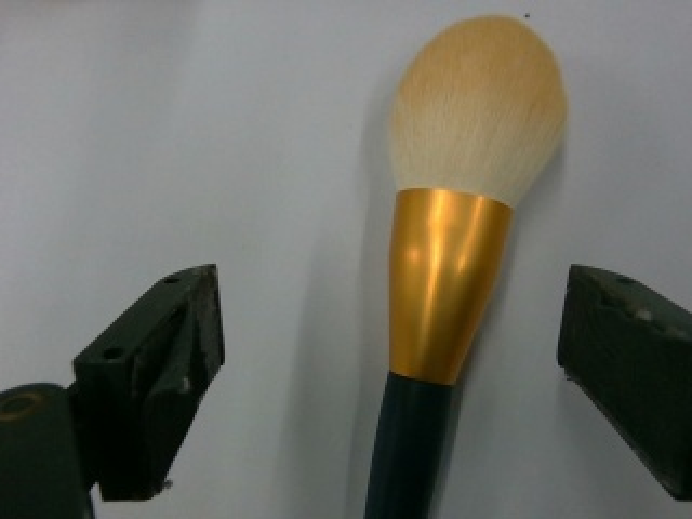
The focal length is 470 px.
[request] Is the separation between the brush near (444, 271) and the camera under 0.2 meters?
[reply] Yes
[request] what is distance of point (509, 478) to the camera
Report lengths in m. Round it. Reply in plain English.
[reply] The estimated depth of point (509, 478) from the camera is 0.12 meters.
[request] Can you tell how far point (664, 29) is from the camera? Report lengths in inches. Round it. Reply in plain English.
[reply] Measured from the camera, point (664, 29) is 5 inches away.
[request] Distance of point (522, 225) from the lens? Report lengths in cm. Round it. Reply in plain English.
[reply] The estimated depth of point (522, 225) from the camera is 14 centimeters.
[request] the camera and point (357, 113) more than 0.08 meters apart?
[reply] Yes
